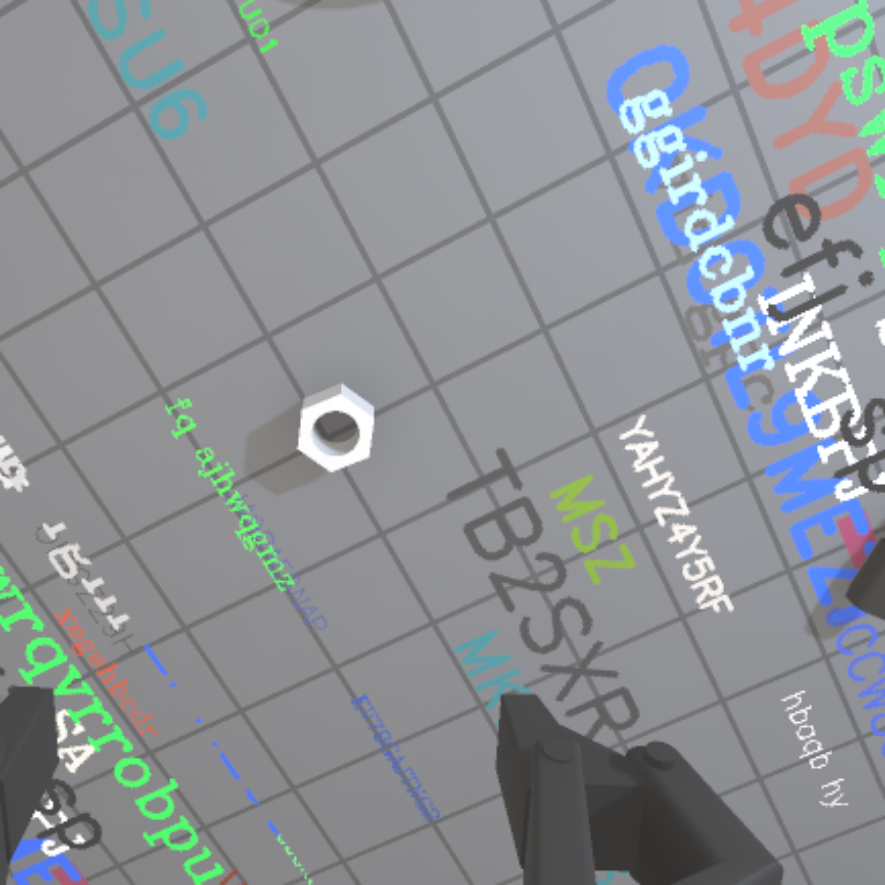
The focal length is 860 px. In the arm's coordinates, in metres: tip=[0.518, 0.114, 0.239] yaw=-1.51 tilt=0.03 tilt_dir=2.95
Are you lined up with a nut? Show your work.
Nut: pixel (340, 450)
Going straight down, the gripper lands at: (318, 414)
Error right in the image: about 0.007 m
Error up in the image: about -0.015 m
Image right, in the arm's axes = (cos(yaw), sin(yaw)) = (cos(-1.51), sin(-1.51)) = (0.061, -0.998)
Image up, in the arm's axes = (-sin(yaw), cos(yaw)) = (0.998, 0.061)
Move = error right * image right + error up * image up = 0.007 * (0.061, -0.998) + (-0.015) * (0.998, 0.061) = (-0.015, -0.008) m
New position = tip + move = (0.518, 0.114) + (-0.015, -0.008) = (0.503, 0.106) m
Distance to move = sqrt((-0.015)^2 + (-0.008)^2) = 0.017 m
Lined up (within 0.02 m)? 0.017 < 0.02, so yes
